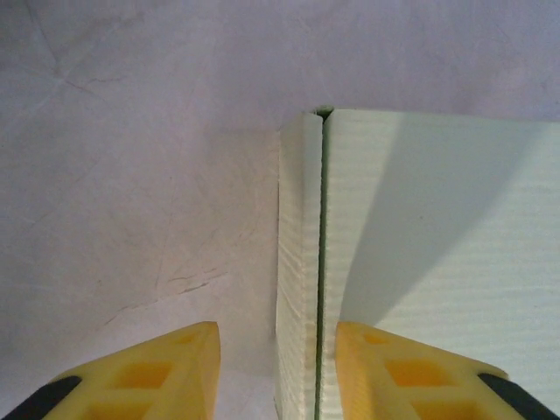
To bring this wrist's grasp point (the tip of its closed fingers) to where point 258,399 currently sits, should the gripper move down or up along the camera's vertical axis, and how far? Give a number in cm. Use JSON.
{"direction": "down", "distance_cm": 3.9}

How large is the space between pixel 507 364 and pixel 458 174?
75mm

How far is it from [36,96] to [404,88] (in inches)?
5.81

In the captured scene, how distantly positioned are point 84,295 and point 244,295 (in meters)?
0.052

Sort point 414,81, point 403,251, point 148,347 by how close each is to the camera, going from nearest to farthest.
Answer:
point 148,347 < point 403,251 < point 414,81

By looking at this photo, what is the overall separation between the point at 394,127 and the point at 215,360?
0.081 meters

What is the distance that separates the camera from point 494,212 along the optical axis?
117 millimetres

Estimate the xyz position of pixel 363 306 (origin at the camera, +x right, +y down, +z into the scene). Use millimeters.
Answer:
(27, 29, 103)

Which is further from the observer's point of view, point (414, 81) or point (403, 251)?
point (414, 81)

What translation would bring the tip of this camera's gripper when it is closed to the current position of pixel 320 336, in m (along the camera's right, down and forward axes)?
(0.012, 0.000, 0.004)

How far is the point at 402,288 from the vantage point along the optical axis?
0.355 feet

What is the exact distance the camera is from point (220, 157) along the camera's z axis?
112mm

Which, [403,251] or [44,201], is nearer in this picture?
[44,201]

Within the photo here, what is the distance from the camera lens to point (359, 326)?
85 millimetres

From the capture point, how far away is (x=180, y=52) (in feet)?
0.329

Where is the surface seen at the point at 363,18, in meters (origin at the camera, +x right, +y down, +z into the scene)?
(0.037, -0.080, 0.141)

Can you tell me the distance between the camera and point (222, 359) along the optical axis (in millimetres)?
122

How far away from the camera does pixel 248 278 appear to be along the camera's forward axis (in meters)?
0.124

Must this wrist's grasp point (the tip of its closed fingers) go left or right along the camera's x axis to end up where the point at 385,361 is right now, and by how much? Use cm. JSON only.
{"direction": "right", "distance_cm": 2.1}

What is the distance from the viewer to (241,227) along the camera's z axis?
0.394 ft

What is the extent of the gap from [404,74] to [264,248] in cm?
10.8

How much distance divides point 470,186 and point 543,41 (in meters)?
0.224

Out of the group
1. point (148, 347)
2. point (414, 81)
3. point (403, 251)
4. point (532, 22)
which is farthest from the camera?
point (532, 22)

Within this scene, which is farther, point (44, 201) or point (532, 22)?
point (532, 22)

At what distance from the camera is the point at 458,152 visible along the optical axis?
110mm

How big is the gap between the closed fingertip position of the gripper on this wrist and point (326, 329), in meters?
0.014

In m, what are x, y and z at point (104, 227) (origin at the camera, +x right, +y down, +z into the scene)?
(-0.047, 0.004, 0.094)
